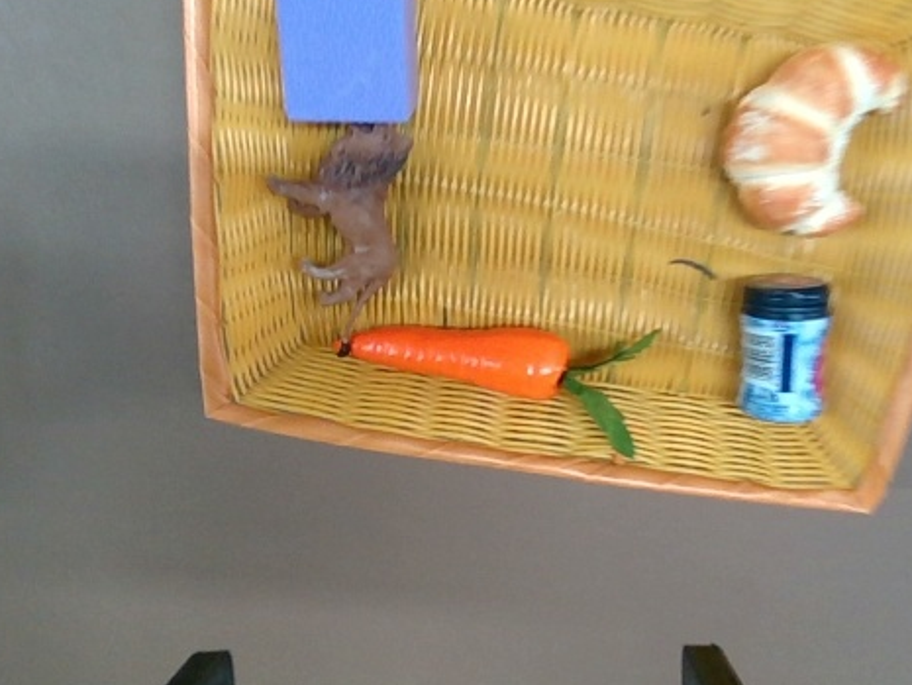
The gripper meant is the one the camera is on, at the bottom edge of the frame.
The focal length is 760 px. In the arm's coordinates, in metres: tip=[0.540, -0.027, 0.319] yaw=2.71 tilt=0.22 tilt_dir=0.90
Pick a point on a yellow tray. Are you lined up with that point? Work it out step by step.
Yellow tray: pixel (597, 40)
Where the gripper would land: (516, 308)
Error right in the image: about 0.046 m
Error up in the image: about 0.150 m
Image right, in the arm's axes = (cos(yaw), sin(yaw)) = (cos(2.71), sin(2.71)) = (-0.908, 0.418)
Image up, in the arm's axes = (-sin(yaw), cos(yaw)) = (-0.418, -0.908)
Move = error right * image right + error up * image up = 0.046 * (-0.908, 0.418) + 0.150 * (-0.418, -0.908) = (-0.104, -0.117) m
Goal = tip + move = (0.540, -0.027) + (-0.104, -0.117) = (0.436, -0.144) m
Length of the move = sqrt((-0.104)^2 + (-0.117)^2) = 0.157 m
Lined up (within 0.02 m)? 0.157 >= 0.02, so no
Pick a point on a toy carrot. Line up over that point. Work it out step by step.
Toy carrot: pixel (514, 360)
Where the gripper would land: (516, 308)
Error right in the image: about 0.000 m
Error up in the image: about -0.023 m
Image right, in the arm's axes = (cos(yaw), sin(yaw)) = (cos(2.71), sin(2.71)) = (-0.908, 0.418)
Image up, in the arm's axes = (-sin(yaw), cos(yaw)) = (-0.418, -0.908)
Move = error right * image right + error up * image up = 0.000 * (-0.908, 0.418) + (-0.023) * (-0.418, -0.908) = (0.010, 0.021) m
Goal = tip + move = (0.540, -0.027) + (0.010, 0.021) = (0.550, -0.006) m
Length of the move = sqrt(0.010^2 + 0.021^2) = 0.023 m
Lined up already (within 0.02 m)? 0.023 >= 0.02, so no
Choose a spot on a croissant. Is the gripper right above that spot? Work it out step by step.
Croissant: pixel (785, 148)
Where the gripper would land: (516, 308)
Error right in the image: about 0.139 m
Error up in the image: about 0.094 m
Image right, in the arm's axes = (cos(yaw), sin(yaw)) = (cos(2.71), sin(2.71)) = (-0.908, 0.418)
Image up, in the arm's axes = (-sin(yaw), cos(yaw)) = (-0.418, -0.908)
Move = error right * image right + error up * image up = 0.139 * (-0.908, 0.418) + 0.094 * (-0.418, -0.908) = (-0.166, -0.027) m
Goal = tip + move = (0.540, -0.027) + (-0.166, -0.027) = (0.374, -0.054) m
Length of the move = sqrt((-0.166)^2 + (-0.027)^2) = 0.168 m
Lined up (within 0.02 m)? 0.168 >= 0.02, so no
